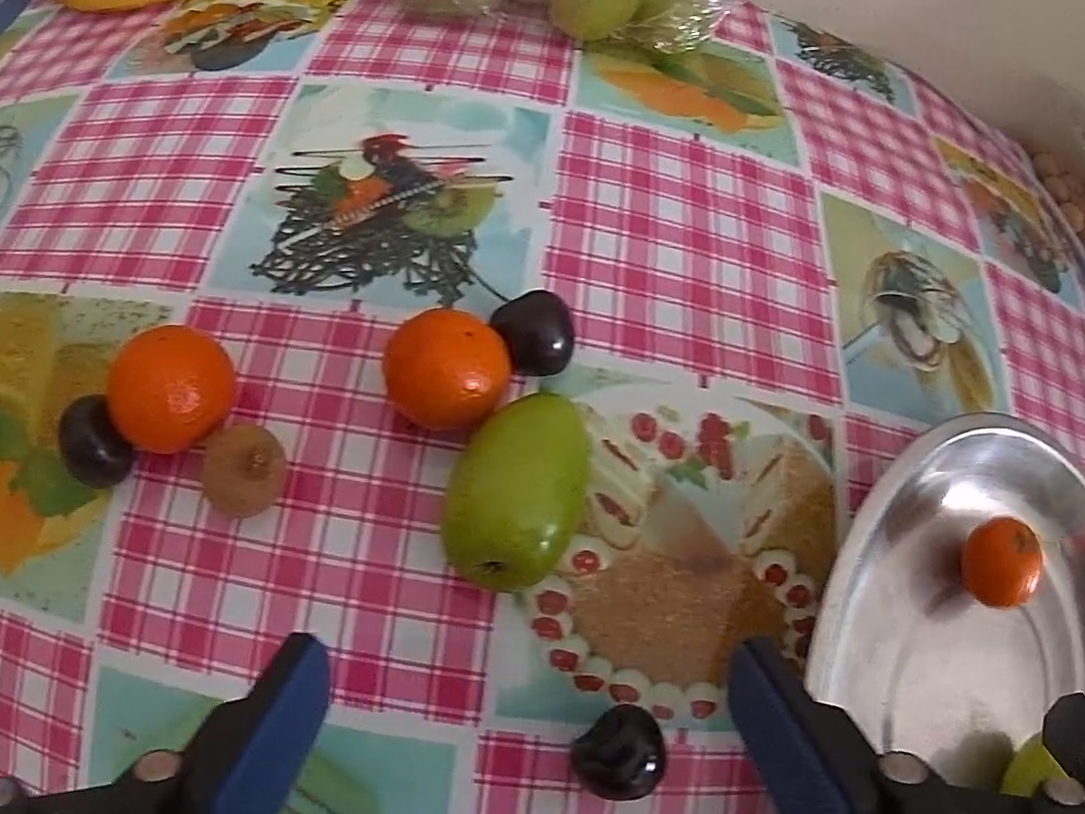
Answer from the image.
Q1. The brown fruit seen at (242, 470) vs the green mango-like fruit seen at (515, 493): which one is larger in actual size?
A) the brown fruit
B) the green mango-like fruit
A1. B

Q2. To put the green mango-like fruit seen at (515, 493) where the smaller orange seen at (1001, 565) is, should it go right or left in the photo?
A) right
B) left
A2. A

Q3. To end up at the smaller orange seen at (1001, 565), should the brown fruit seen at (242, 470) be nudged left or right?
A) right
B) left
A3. A

